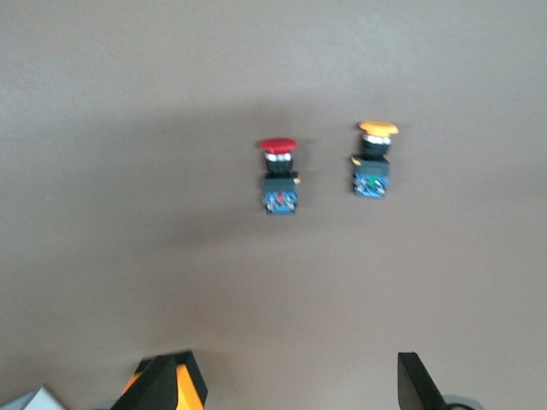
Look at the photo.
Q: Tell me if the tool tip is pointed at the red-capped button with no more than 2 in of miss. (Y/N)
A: N
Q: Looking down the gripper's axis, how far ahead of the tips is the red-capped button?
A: Roughly 9.3 in
